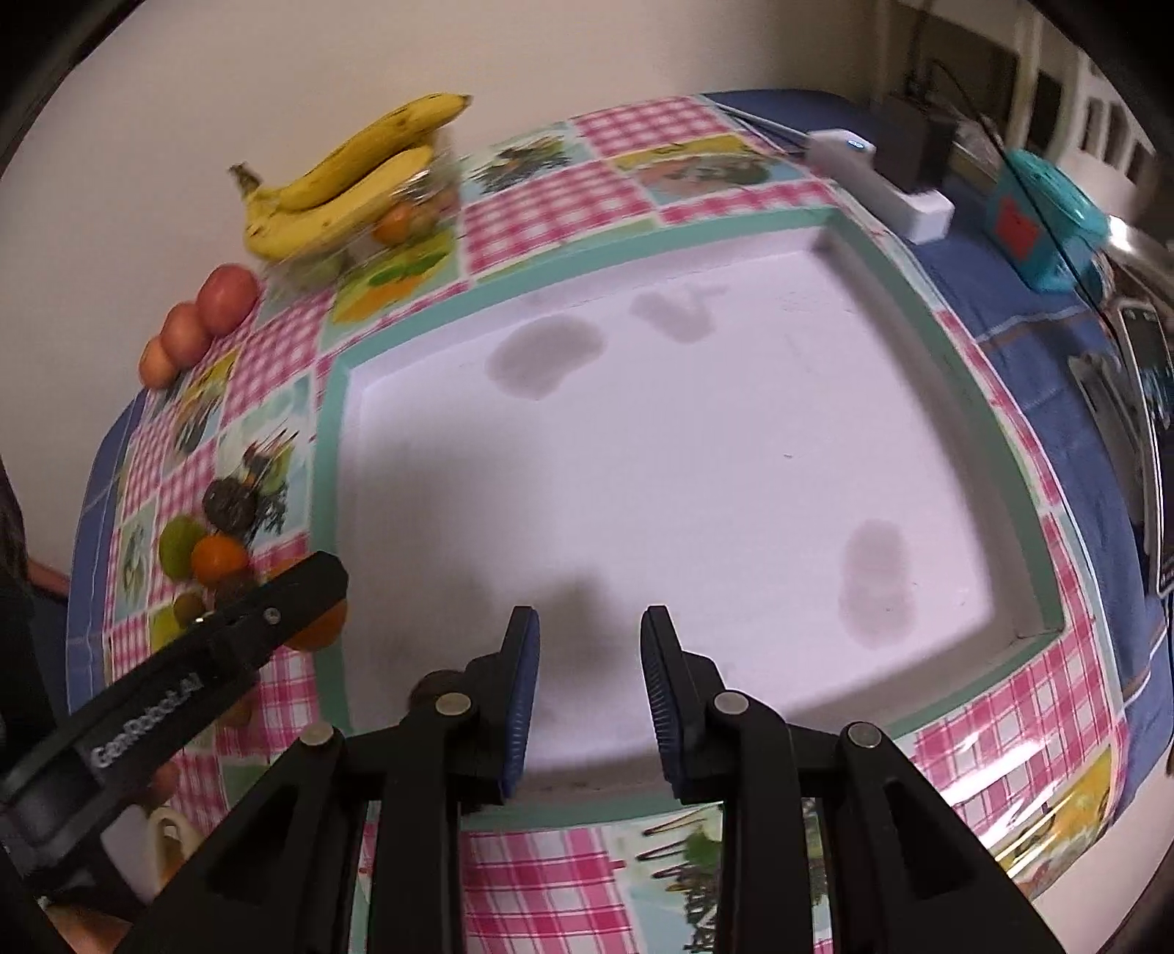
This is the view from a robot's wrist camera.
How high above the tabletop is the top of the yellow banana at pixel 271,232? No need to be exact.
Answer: 91 millimetres.
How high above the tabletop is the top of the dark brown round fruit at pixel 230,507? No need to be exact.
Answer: 31 millimetres.
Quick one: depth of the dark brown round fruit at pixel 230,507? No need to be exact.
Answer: 211 millimetres.
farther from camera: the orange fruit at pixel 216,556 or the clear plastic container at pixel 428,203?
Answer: The clear plastic container.
